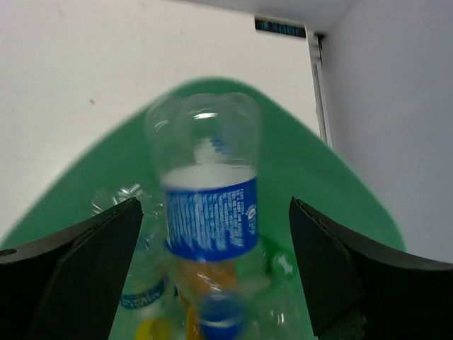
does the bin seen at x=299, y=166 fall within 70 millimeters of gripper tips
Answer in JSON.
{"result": false}
